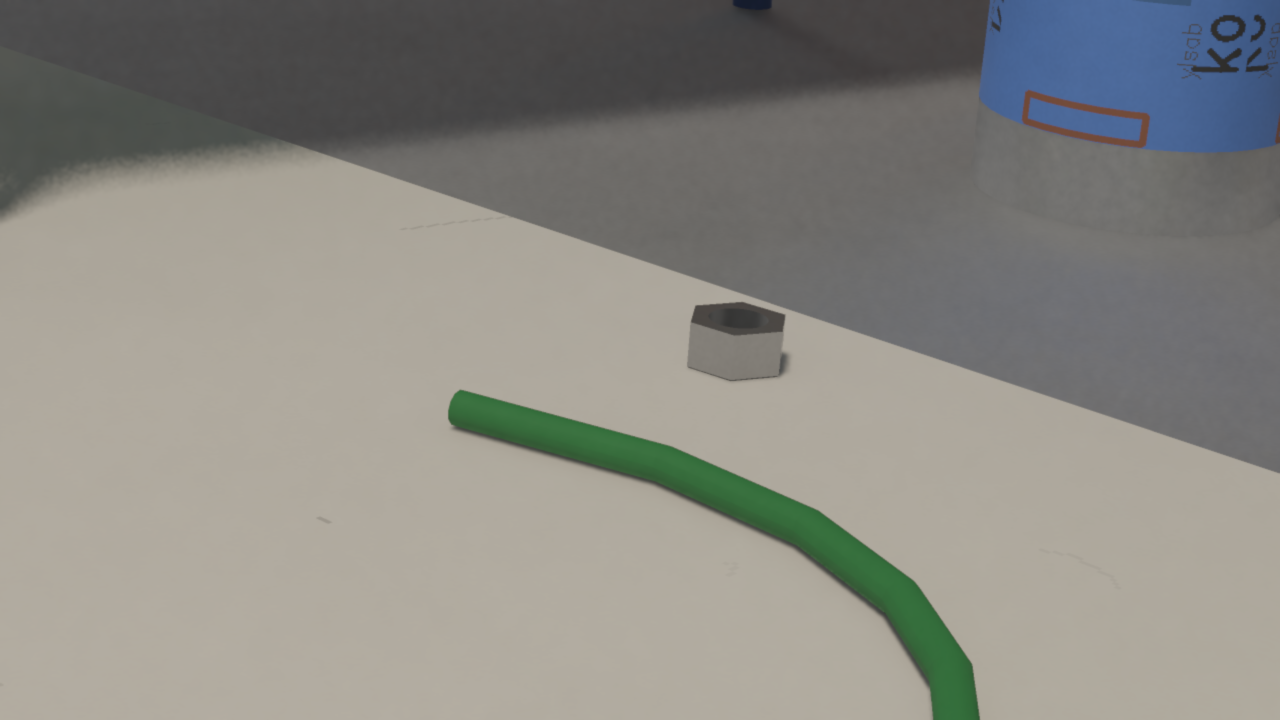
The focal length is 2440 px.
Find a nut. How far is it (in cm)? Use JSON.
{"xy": [736, 341], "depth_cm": 33.4}
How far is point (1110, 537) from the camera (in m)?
0.295
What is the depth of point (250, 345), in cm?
33.6
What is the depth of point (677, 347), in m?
0.347
